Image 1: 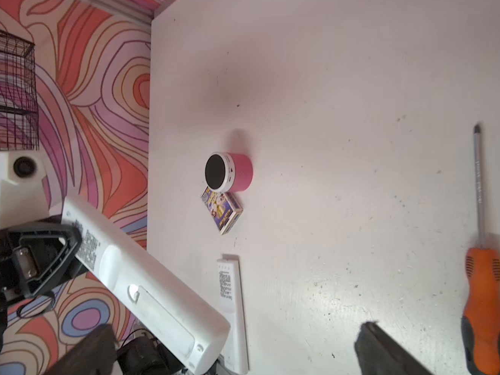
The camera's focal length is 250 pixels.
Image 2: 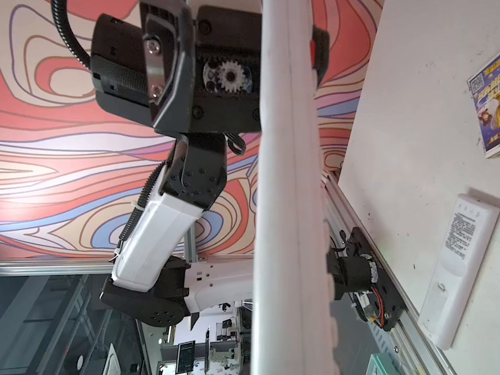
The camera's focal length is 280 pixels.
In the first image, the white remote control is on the left.
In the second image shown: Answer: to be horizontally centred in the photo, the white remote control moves left.
